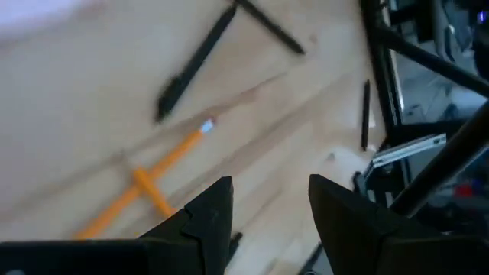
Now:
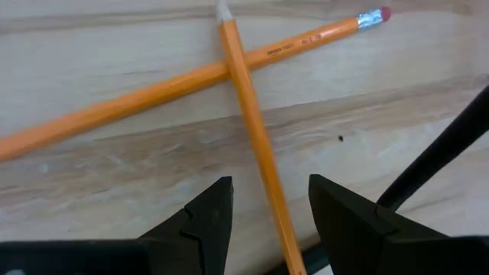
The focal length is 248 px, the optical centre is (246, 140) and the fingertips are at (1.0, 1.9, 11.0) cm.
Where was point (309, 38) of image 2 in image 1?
[179, 150]
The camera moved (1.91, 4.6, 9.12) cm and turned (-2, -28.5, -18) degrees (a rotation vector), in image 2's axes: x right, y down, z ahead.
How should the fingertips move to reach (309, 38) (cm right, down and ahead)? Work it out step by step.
Match in image 1: (179, 150)
Lens distortion: small
Corrected for the turn = (179, 150) rotated by (2, 28.5, 18) degrees = (305, 140)
Disparity in y = 140 − 38 = 102 px
Pixels from centre = 140 − 140 = 0 px
Depth = (focal length × move down − pixels from centre × move ahead) / disparity = (248 × 4.6 − 0 × 9.12) / 102 = (1140.8 − 0) / 102 = 1140.8 / 102 = 11.2 cm
Right of the camera = (x − centre x) × depth / focal length = (309 − 246) × 11.2 / 248 = 2.8 cm
Down from the camera = (y − centre y) × depth / focal length = (38 − 140) × 11.2 / 248 = -4.6 cm
Offset = (right, down, depth) − fingertips = (2.8, -4.6, 11.2) − (1.0, 1.9, 11.0) = (1.8, -6.5, 0.2) cm
Between the fingers? no
